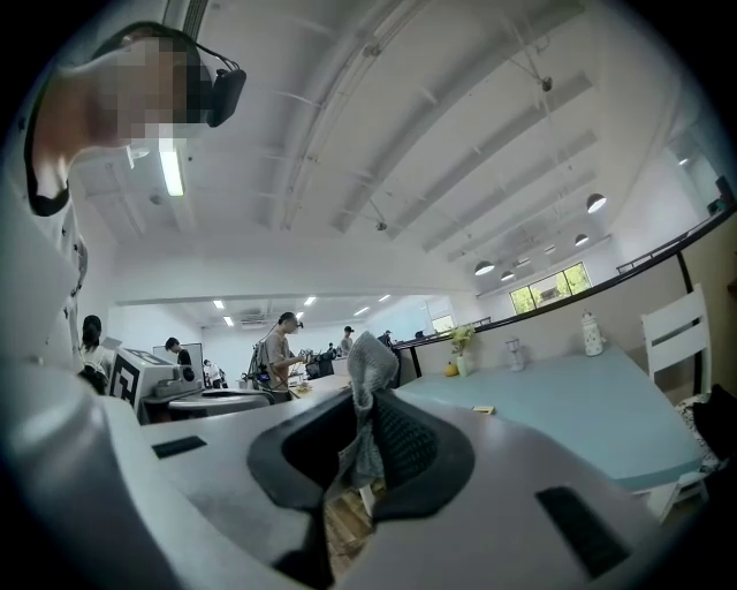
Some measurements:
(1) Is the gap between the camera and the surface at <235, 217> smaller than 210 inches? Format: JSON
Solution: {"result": true}
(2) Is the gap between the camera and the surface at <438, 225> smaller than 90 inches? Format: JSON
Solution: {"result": false}
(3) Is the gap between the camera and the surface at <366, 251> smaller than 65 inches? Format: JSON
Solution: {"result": false}
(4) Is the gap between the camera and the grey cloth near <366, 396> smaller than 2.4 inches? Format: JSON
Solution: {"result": false}
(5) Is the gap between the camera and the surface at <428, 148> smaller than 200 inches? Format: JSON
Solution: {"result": true}
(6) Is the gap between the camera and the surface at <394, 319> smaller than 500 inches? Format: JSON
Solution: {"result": true}
